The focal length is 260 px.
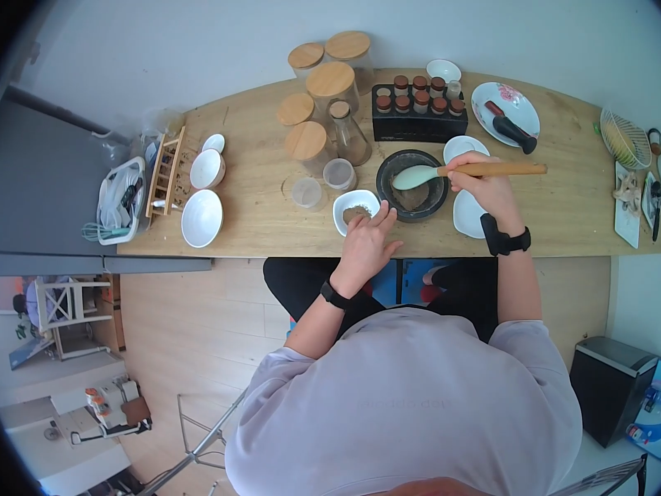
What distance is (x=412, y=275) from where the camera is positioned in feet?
3.55

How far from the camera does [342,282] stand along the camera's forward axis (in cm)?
39.3

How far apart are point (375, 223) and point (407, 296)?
76.1 centimetres

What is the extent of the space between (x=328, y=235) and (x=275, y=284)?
9.67 inches

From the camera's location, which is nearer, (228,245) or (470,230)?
(470,230)

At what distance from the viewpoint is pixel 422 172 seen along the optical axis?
41.2 cm

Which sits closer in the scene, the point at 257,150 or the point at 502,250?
the point at 502,250

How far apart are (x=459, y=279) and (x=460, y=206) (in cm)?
51.8

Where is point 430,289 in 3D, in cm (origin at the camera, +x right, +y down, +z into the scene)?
(39.8, 16.9, 95.7)

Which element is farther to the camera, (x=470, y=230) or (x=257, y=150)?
(x=257, y=150)

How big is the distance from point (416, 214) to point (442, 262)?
2.252ft

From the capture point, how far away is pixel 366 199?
54.1 cm

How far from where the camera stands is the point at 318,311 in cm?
41.0

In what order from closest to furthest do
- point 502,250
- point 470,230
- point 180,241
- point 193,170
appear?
1. point 502,250
2. point 470,230
3. point 193,170
4. point 180,241

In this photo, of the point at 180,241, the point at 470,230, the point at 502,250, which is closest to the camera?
the point at 502,250

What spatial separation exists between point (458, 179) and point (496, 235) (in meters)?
0.11

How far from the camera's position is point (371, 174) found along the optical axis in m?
0.56

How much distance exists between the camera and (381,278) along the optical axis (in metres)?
1.08

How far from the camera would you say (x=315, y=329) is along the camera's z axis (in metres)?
0.41

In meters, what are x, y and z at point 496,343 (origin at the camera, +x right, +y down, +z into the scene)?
(0.262, 0.154, 0.321)

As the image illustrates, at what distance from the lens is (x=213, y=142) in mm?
674

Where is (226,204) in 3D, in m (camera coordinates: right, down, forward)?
(-0.289, -0.120, 0.654)

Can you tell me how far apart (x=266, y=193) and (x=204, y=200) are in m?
0.17
